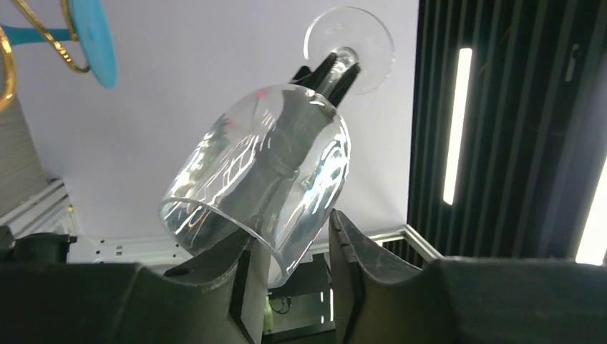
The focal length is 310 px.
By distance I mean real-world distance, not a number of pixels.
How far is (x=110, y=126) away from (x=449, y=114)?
2.32 meters

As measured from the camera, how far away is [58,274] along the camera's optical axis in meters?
0.03

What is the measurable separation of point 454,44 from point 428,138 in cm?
78.8

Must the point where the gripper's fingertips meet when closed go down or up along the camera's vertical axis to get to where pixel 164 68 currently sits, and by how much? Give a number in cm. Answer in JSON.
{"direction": "up", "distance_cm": 26.0}

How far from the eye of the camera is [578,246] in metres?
1.56

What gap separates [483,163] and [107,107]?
225.0 centimetres

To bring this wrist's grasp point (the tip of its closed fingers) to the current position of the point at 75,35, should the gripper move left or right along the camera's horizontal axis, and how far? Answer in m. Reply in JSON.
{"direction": "left", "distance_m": 0.139}

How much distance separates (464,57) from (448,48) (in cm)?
26.3

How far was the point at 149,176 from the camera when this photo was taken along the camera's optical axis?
783mm

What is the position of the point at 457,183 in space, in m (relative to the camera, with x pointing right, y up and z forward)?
(1.192, -0.078, 2.388)

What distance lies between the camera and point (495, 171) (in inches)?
79.92

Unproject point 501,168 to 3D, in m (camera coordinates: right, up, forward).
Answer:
(1.304, 0.032, 2.020)

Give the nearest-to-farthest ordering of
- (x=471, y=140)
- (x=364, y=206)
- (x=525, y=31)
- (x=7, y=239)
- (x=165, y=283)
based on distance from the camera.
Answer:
1. (x=165, y=283)
2. (x=7, y=239)
3. (x=364, y=206)
4. (x=525, y=31)
5. (x=471, y=140)

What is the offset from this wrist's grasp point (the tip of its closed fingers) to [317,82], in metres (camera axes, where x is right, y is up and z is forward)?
(0.012, 0.076, 0.049)

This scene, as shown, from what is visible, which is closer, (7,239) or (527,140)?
(7,239)

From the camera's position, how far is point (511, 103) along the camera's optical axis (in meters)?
1.88

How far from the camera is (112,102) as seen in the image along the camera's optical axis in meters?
0.71

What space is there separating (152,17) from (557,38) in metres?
1.92

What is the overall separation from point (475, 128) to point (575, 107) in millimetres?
678

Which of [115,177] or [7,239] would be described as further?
[115,177]

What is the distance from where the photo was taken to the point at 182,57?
712 mm

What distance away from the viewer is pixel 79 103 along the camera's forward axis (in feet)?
2.28

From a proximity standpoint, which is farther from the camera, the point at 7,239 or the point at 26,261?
the point at 7,239

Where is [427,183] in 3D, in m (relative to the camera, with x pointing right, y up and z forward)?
(1.128, -0.092, 2.801)

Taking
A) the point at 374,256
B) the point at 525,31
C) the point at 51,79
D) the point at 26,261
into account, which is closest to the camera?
the point at 374,256

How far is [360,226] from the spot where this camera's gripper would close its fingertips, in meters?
0.85

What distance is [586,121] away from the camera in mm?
1474
